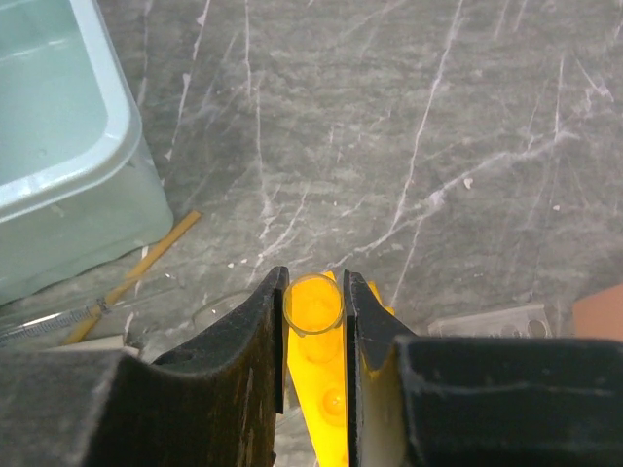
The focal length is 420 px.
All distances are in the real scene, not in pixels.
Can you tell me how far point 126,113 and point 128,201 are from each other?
6.6 centimetres

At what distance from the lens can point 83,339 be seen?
0.318m

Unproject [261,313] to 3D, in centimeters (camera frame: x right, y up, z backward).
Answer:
(-1.2, -1.9, -10.2)

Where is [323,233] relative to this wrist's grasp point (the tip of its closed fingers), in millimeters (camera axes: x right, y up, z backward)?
(7, 18, -192)

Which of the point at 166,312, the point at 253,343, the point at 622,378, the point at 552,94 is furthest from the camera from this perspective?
the point at 552,94

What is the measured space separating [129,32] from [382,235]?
0.322 meters

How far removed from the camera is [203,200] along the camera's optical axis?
35.6cm

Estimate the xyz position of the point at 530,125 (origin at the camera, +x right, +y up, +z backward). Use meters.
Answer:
(0.200, 0.099, -0.373)

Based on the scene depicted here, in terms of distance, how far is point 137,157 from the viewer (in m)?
0.242

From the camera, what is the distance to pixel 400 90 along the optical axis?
390 mm

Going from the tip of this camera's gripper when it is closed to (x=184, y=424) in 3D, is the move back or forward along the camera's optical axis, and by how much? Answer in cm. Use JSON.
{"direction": "back", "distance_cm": 9.6}

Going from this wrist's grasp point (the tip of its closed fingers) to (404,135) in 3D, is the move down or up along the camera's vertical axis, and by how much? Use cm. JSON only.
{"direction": "up", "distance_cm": 10.5}

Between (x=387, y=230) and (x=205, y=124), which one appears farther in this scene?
(x=205, y=124)

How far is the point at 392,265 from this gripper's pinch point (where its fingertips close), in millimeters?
191

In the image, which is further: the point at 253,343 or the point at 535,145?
the point at 535,145

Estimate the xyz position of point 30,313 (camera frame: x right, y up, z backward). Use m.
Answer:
(-0.209, -0.060, -0.326)

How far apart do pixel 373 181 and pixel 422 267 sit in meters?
0.084

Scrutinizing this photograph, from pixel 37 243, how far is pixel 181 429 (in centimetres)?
25.1

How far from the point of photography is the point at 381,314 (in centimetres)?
10.2

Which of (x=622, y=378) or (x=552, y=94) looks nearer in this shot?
(x=622, y=378)

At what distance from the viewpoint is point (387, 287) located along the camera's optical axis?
0.324 meters

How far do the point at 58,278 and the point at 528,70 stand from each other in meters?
0.447

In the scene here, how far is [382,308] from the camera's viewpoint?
0.341 ft

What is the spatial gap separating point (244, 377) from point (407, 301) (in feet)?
0.841

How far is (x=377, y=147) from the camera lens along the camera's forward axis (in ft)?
1.211

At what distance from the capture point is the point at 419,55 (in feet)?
1.327

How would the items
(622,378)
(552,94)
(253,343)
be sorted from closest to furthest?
(622,378), (253,343), (552,94)
